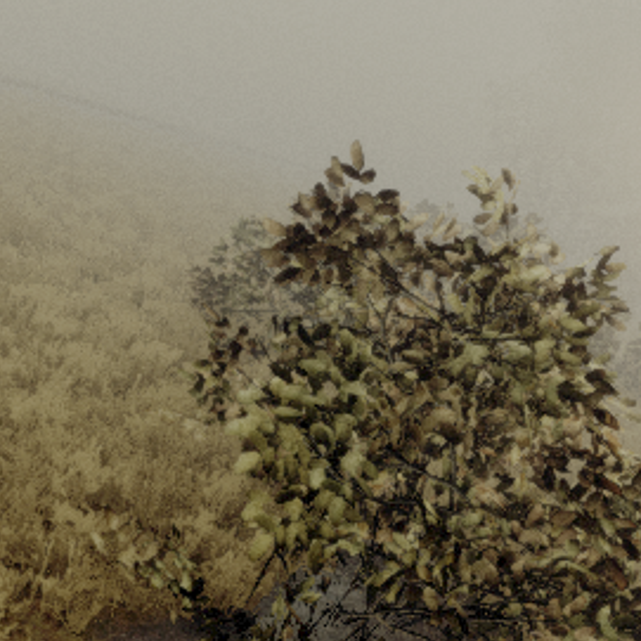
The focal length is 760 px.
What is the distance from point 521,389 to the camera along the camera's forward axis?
4.17 m

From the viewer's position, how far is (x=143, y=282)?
12972mm

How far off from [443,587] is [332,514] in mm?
669

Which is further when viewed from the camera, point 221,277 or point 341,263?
point 221,277

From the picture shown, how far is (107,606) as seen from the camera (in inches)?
240

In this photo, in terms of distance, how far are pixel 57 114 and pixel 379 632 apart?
32.2 meters

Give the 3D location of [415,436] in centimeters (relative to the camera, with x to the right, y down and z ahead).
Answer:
(55, 62, 432)

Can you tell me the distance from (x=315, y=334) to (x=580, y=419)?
181 cm

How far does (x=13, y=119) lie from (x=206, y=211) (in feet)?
29.5

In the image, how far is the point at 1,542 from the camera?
588 cm

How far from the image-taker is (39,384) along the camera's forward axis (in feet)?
27.4

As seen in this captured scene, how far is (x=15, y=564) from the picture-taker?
6.21 meters

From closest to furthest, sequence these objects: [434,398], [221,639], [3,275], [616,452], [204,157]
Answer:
1. [616,452]
2. [434,398]
3. [221,639]
4. [3,275]
5. [204,157]

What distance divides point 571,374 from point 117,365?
6.46 meters

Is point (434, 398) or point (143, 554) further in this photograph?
point (143, 554)

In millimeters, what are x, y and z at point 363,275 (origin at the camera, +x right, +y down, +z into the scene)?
(289, -310, 4739)

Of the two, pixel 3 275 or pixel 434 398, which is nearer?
pixel 434 398

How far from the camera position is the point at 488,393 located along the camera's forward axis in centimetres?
525

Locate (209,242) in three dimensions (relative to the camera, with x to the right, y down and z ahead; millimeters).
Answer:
(-2592, -2028, 18723)

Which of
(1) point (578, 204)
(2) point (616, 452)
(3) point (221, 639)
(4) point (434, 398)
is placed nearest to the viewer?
(2) point (616, 452)
